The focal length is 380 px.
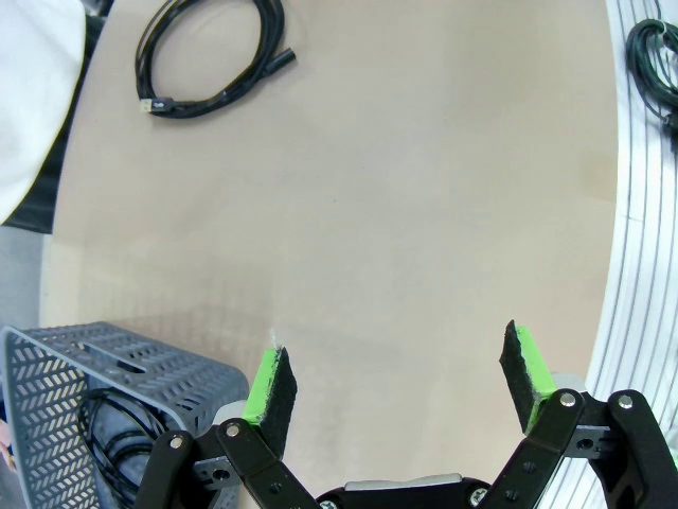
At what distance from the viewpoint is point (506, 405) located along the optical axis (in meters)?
0.302

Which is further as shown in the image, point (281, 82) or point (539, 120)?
point (281, 82)

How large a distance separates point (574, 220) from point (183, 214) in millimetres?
358

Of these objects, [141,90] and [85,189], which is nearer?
[141,90]

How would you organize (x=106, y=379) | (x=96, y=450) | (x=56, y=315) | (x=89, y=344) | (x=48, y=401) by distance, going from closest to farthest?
1. (x=106, y=379)
2. (x=89, y=344)
3. (x=48, y=401)
4. (x=96, y=450)
5. (x=56, y=315)

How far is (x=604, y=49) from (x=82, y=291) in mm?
620

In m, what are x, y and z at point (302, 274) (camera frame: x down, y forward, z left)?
(0.012, 0.328, 0.033)

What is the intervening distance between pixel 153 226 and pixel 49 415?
240 mm

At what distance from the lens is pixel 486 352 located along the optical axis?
0.305 metres

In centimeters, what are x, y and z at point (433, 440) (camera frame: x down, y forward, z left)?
(16.1, 31.2, -8.3)

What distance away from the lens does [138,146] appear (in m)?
0.354

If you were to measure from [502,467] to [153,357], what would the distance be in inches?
13.15

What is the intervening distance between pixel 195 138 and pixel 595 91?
0.390 meters

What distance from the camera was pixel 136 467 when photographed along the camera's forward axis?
1.175 ft

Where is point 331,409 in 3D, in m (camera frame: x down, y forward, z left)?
(0.133, 0.326, 0.009)

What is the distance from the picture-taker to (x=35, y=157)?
0.338m

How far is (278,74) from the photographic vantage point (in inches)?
12.95

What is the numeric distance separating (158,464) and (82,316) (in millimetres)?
383

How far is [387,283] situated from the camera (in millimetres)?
317

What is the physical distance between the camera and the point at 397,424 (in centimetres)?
31.7

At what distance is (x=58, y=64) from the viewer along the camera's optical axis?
32.5 cm

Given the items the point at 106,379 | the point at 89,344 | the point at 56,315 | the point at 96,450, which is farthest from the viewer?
the point at 56,315
